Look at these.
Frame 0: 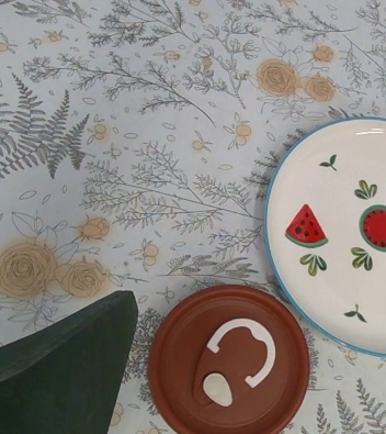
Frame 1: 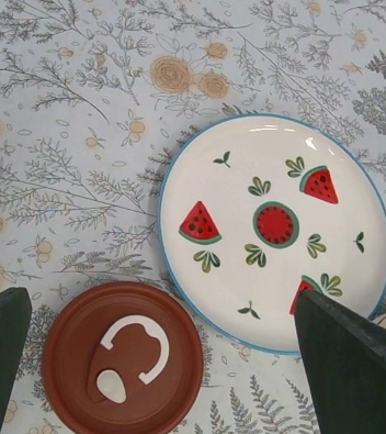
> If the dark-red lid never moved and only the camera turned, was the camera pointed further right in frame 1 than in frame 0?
Yes
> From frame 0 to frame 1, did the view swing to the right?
Yes
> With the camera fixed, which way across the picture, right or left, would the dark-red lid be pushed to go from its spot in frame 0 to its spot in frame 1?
Left
